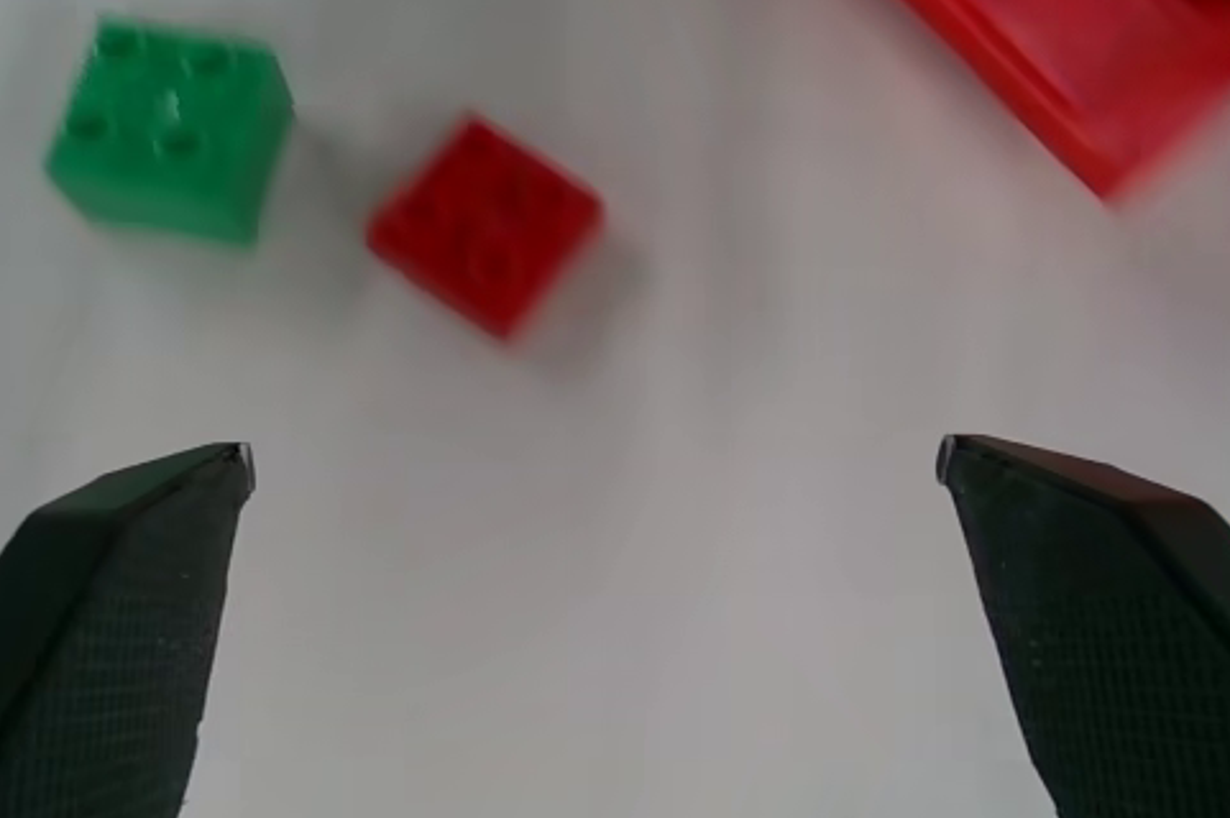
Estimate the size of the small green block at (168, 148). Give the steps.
True span ≈ 3.4 cm
Opposite edges: (155, 226), (189, 35)
Span in pixels = √((189 - 155)² + (226 - 35)²) = 194 px
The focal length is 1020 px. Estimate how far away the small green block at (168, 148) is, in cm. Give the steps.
Distance from the camera = focal length · true span / span in pixels = 1020 · 3.4 / 194 = 17.9 cm
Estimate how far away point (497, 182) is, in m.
0.18
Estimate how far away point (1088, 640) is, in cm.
7.8
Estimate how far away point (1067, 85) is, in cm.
17.5
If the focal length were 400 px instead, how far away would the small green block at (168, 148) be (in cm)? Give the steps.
Distance from the camera = focal length · true span / span in pixels = 400 · 3.4 / 194 = 7.0 cm
